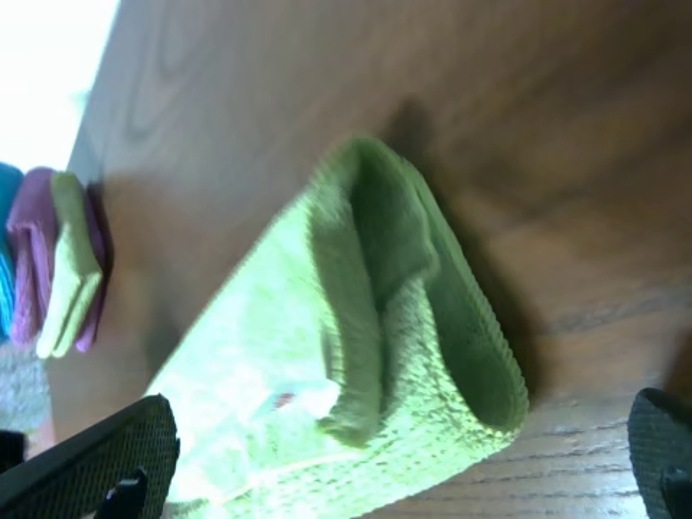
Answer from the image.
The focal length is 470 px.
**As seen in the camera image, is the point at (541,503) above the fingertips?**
No.

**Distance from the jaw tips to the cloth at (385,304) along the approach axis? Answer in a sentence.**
Only counting the approach direction, the cloth at (385,304) is forward of the fingertip plane by 4.5 centimeters.

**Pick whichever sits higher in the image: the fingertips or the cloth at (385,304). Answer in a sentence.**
In the image, the cloth at (385,304) appears higher than the fingertips.

